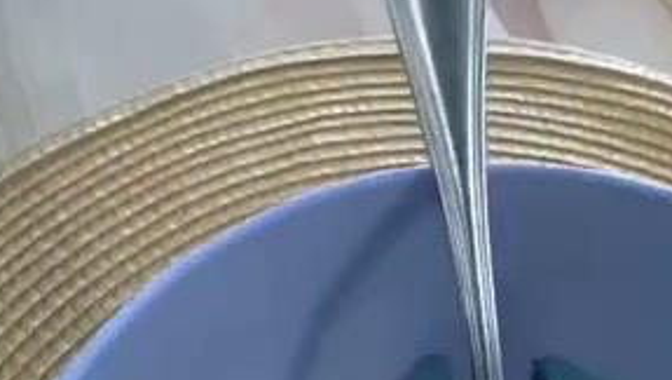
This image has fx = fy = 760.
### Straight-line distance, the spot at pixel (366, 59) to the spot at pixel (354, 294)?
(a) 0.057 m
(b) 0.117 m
b

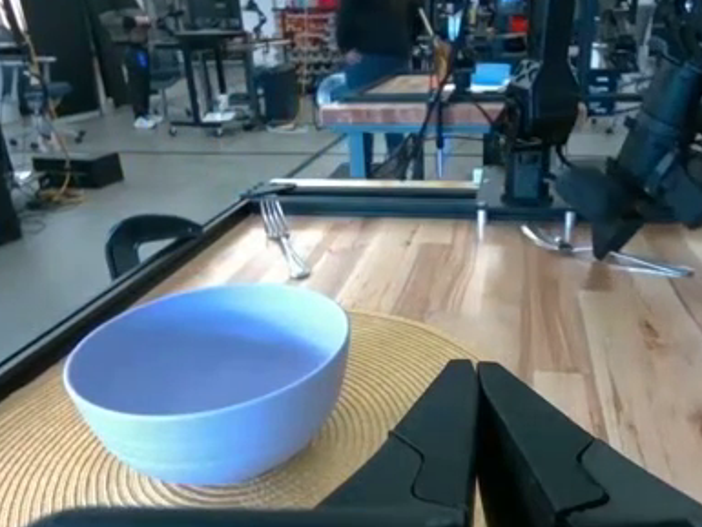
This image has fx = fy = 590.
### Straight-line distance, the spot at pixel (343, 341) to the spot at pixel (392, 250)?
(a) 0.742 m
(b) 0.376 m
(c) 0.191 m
b

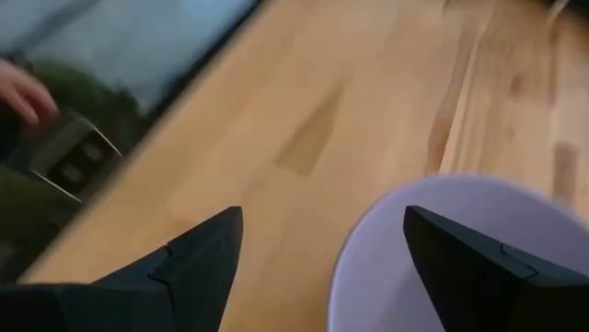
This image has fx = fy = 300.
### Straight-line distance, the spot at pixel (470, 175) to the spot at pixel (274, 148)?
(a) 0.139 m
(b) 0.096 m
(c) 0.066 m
a

